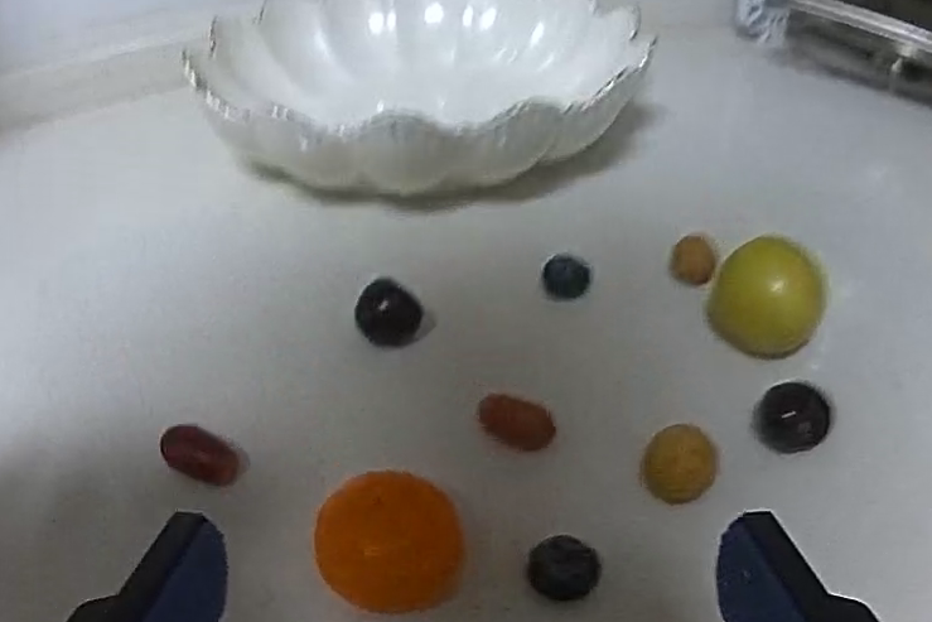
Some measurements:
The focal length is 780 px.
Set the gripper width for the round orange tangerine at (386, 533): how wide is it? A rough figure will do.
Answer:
About 2 inches.
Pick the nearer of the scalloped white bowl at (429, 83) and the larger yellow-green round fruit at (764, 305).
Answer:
The larger yellow-green round fruit.
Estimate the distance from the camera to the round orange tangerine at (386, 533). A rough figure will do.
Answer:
About 8 inches.
